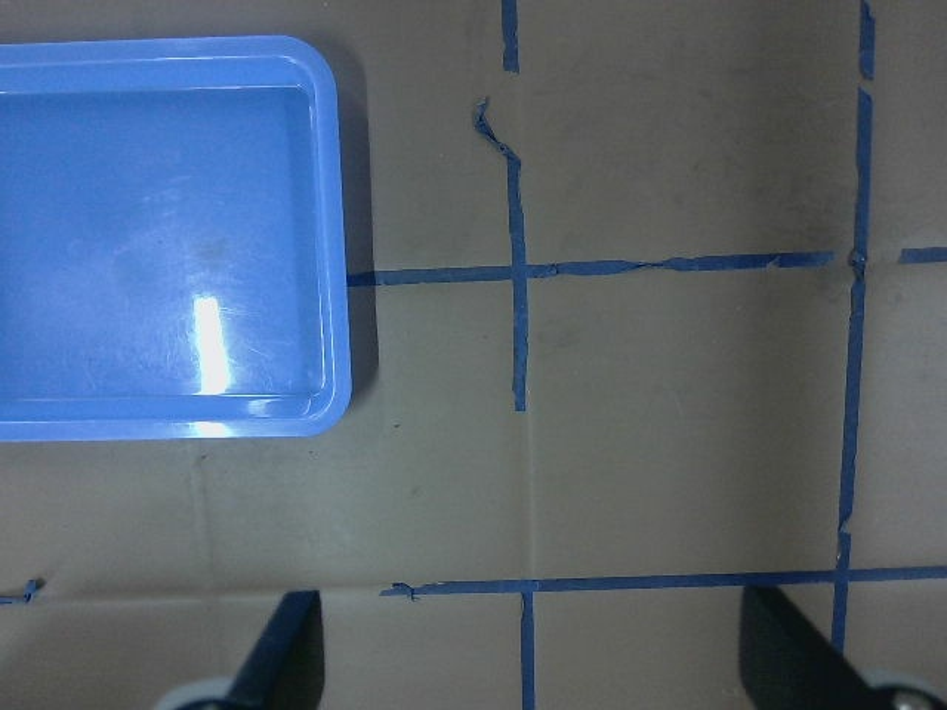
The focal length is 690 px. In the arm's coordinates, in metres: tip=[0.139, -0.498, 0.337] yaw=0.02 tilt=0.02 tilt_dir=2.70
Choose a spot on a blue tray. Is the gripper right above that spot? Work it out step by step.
Blue tray: pixel (172, 250)
Going straight down, the gripper lands at: (504, 387)
Offset right in the image ≈ -0.235 m
Offset up in the image ≈ 0.105 m
Image right, in the arm's axes = (cos(yaw), sin(yaw)) = (cos(0.02), sin(0.02)) = (1.000, 0.020)
Image up, in the arm's axes = (-sin(yaw), cos(yaw)) = (-0.020, 1.000)
Move = offset right * image right + offset up * image up = -0.235 * (1.000, 0.020) + 0.105 * (-0.020, 1.000) = (-0.237, 0.100) m
Goal = tip + move = (0.139, -0.498) + (-0.237, 0.100) = (-0.098, -0.398) m
Distance to move = sqrt((-0.237)^2 + 0.100^2) = 0.257 m
Lined up (within 0.02 m)? 0.257 >= 0.02, so no
